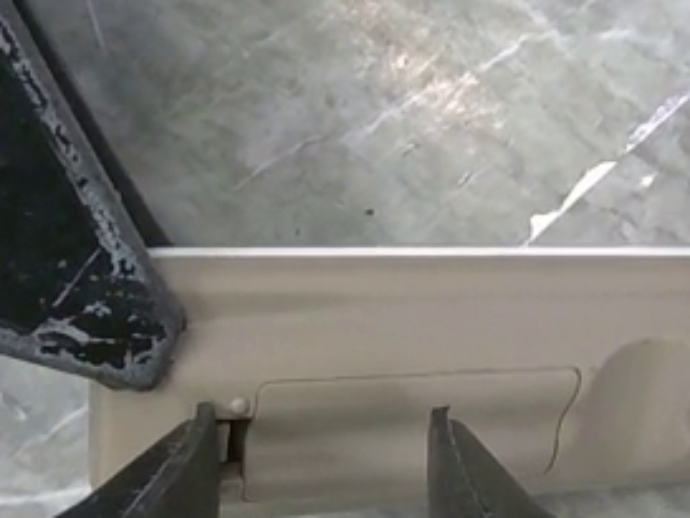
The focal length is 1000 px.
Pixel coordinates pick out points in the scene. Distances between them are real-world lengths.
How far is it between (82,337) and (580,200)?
12.2 centimetres

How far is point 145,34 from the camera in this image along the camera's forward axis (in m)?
0.228

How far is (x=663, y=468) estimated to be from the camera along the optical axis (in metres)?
0.182

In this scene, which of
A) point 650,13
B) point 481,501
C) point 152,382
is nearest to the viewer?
point 481,501

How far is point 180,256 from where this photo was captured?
5.83 inches

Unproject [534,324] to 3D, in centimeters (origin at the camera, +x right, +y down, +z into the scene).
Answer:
(3.2, 1.1, 16.6)

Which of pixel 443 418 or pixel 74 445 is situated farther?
pixel 74 445

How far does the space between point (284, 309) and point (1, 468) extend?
0.356 ft

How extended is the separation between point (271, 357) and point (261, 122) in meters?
0.086

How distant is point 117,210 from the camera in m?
0.131

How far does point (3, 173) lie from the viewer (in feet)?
0.415

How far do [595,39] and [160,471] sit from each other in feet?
0.479

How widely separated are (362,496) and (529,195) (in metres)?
0.085

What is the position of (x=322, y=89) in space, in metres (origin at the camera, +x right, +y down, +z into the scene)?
(-0.005, -0.037, 0.223)

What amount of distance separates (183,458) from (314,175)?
108 millimetres

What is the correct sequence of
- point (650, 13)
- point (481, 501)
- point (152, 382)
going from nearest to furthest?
point (481, 501), point (152, 382), point (650, 13)

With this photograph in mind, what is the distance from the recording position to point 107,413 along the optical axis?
0.482ft

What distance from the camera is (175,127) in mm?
226

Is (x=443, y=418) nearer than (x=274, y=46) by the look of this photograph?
Yes

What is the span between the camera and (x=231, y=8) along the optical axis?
0.226 m

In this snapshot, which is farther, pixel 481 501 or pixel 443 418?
pixel 443 418

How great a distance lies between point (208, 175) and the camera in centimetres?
22.5

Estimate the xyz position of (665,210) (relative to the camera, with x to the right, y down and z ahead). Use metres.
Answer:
(0.070, -0.010, 0.216)
